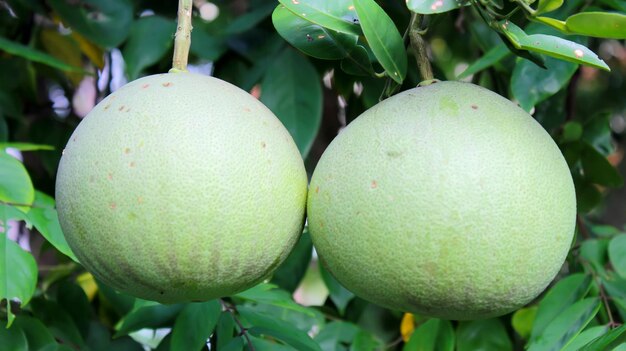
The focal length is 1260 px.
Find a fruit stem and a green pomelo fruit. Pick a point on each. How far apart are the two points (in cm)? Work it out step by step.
Fruit stem: pixel (420, 47), depth ~ 75.3 cm
Green pomelo fruit: pixel (443, 204), depth ~ 66.7 cm
Gap across the image ~ 9.2 cm
Depth gap = 75.3 - 66.7 = 8.6 cm
Straight-line distance = sqrt(gap across the image**2 + depth gap**2) = sqrt(9.2**2 + 8.6**2) = 12.6 cm
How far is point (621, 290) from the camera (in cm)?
93.6
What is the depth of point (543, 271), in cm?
70.1
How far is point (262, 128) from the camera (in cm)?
71.5
